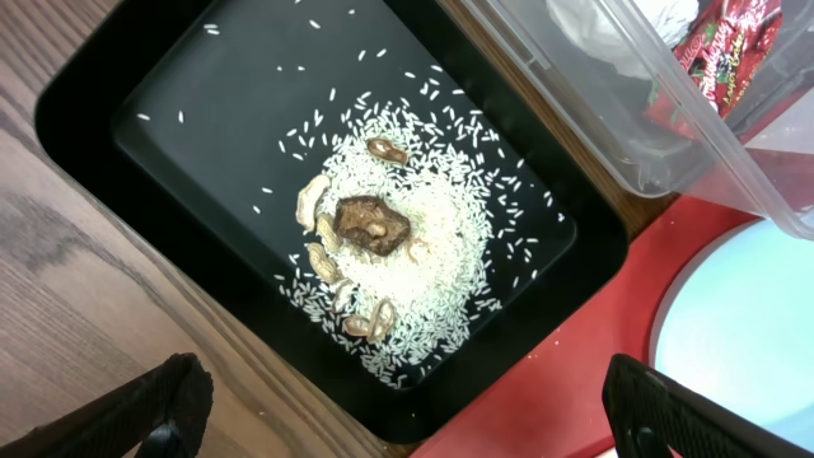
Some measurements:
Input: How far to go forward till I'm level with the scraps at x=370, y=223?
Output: Approximately 0.141 m.
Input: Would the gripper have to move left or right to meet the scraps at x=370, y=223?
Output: Should be left.
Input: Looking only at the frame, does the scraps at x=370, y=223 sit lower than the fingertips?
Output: No.
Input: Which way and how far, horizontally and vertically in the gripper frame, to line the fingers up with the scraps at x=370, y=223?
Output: Shift 0.020 m left and 0.027 m down.
